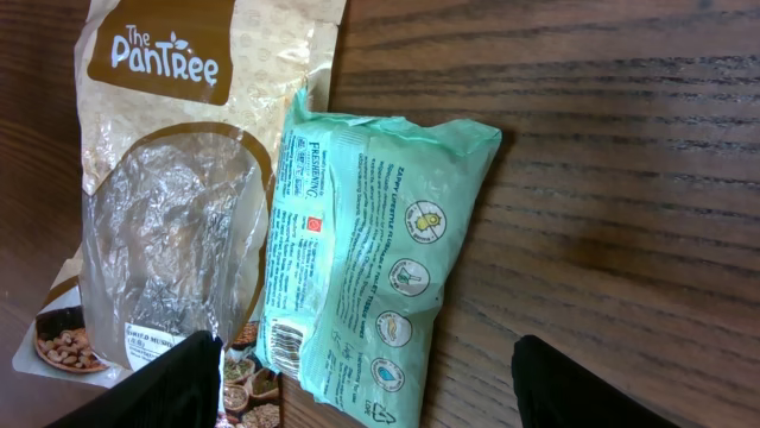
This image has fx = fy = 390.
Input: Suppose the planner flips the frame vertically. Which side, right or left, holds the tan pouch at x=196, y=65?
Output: Left
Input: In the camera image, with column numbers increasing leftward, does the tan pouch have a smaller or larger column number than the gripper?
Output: Larger
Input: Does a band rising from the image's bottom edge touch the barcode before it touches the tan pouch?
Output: Yes
